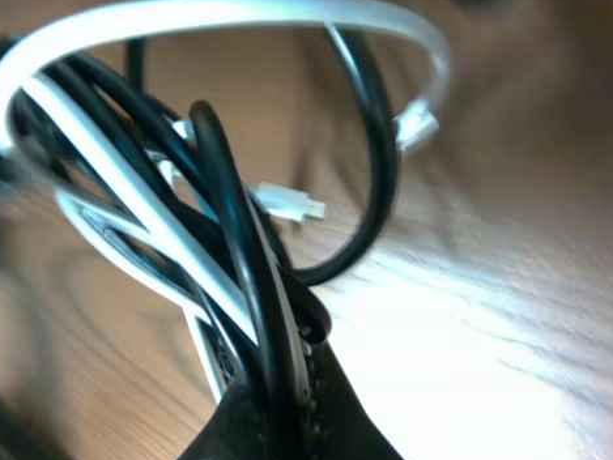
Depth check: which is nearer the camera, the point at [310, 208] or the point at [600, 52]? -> the point at [600, 52]
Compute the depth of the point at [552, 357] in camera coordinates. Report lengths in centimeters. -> 14.8 cm
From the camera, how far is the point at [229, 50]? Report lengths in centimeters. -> 19.6 cm
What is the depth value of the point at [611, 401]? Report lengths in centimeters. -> 14.1 cm
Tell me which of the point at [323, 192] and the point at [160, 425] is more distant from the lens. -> the point at [160, 425]
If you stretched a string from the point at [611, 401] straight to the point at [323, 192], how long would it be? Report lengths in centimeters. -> 12.2 cm
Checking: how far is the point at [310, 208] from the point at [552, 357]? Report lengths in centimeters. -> 10.4 cm
